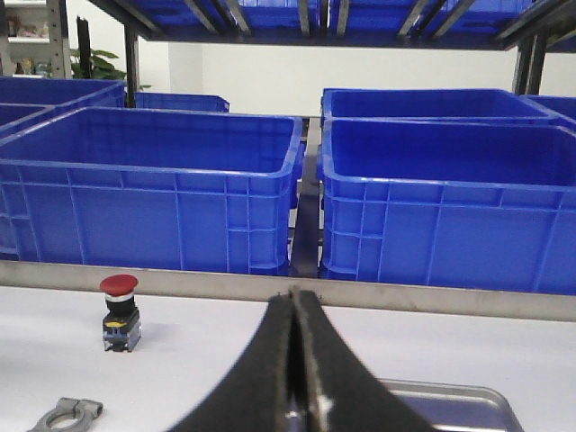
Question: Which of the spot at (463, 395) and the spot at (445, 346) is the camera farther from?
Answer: The spot at (445, 346).

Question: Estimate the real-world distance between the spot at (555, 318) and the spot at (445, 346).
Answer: 6.9 inches.

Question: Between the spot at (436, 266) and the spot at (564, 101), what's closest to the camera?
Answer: The spot at (436, 266).

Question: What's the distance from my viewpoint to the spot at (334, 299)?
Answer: 23.4 inches.

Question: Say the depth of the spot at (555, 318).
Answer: 22.5 inches.

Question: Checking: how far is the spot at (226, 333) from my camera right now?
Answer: 20.6 inches.

